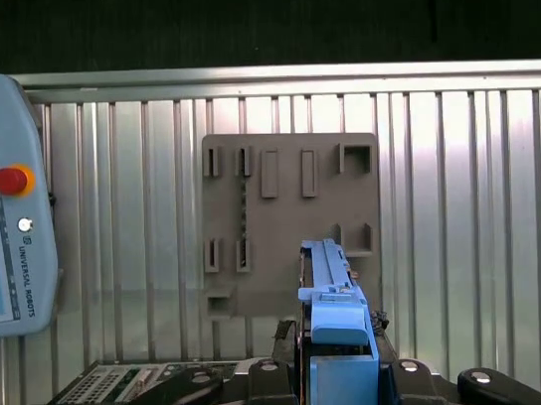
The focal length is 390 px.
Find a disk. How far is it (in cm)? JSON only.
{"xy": [331, 304], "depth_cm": 13.6}
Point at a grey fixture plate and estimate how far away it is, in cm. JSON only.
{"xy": [287, 219], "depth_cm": 46.3}
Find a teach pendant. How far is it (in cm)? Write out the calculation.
Pixel: (13, 230)
Endpoints: (23, 90), (23, 335)
Size in pixels = 335 - 90 = 245 px
Actual size ~ 27.7 cm
Distance from the camera = focal length * actual size / size in pixels = 390 * 27.7 / 245 = 44.1 cm
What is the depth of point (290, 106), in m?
0.474
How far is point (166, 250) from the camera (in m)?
0.473
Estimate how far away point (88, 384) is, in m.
0.418
